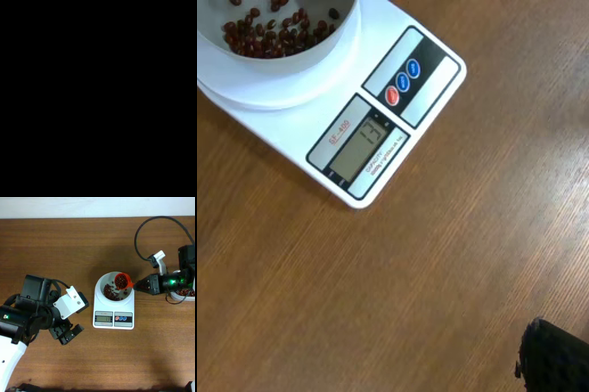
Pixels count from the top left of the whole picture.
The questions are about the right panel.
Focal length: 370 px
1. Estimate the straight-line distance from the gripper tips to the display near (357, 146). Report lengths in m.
0.213 m
